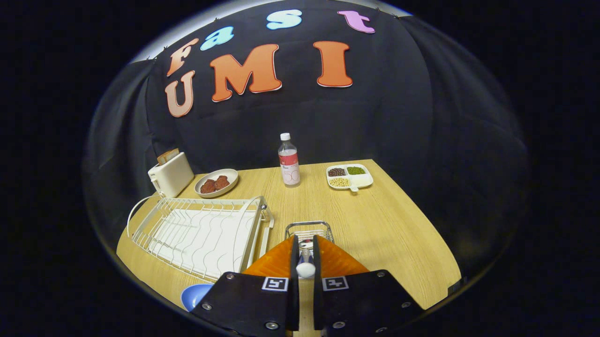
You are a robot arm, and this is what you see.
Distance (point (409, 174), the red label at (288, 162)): 23.9 inches
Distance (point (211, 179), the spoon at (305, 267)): 24.2 inches
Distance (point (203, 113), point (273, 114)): 14.4 inches
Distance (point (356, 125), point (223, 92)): 23.8 inches
